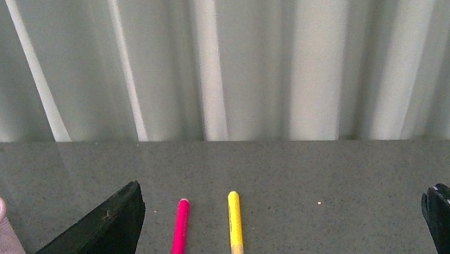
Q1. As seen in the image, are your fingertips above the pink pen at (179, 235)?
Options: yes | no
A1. yes

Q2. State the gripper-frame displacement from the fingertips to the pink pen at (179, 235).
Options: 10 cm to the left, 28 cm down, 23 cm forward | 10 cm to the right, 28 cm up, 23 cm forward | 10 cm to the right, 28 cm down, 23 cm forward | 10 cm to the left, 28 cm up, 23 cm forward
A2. 10 cm to the left, 28 cm down, 23 cm forward

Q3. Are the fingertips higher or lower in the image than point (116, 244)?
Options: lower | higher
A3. higher

